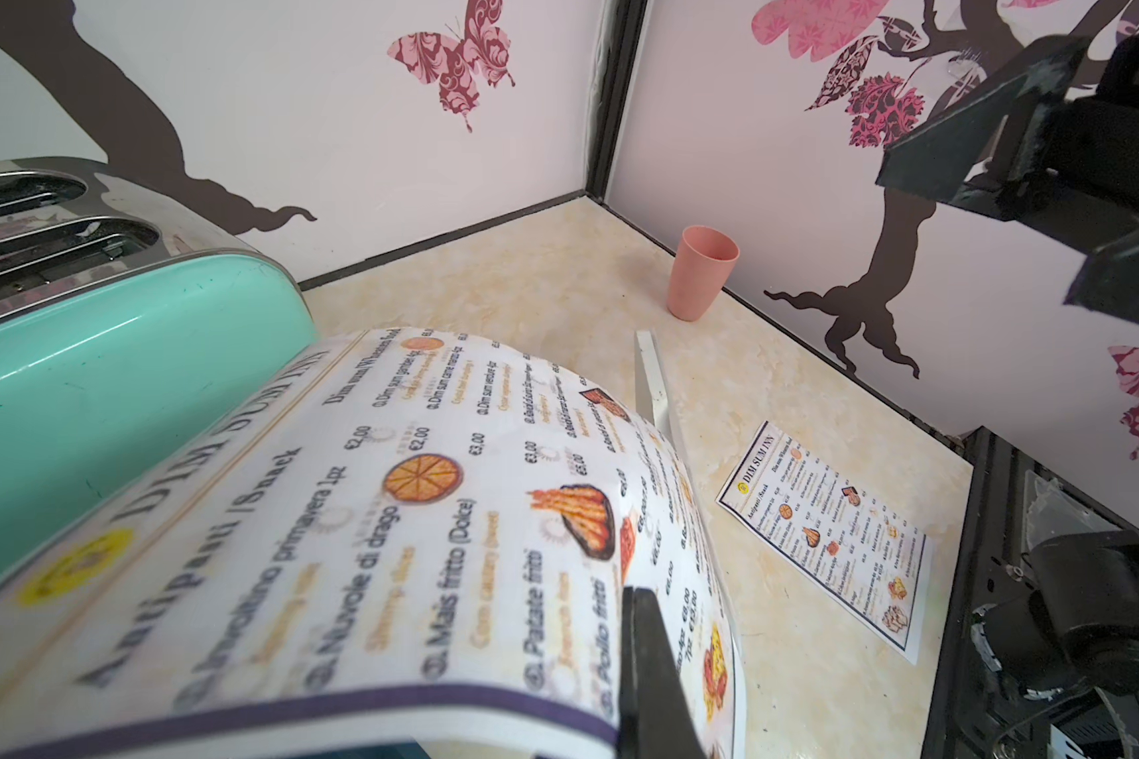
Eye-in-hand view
1. In a horizontally flipped copy of this photo, which side would the toaster @ (137, 318) be on compared with the pink cup @ (698, 291), right or left?
right
2. A rangefinder aimed at the toaster @ (137, 318) accidentally measured the pink cup @ (698, 291) instead. Is the resulting reading for the toaster @ (137, 318) too low or too high?
too high
3. Shifting the pink cup @ (698, 291) which way, left or right in the camera view, would widen the horizontal gap between it and the toaster @ (137, 318)?
right
4. Pulled directly away from the camera, would the toaster @ (137, 318) lead the way ahead of the pink cup @ (698, 291)?
no
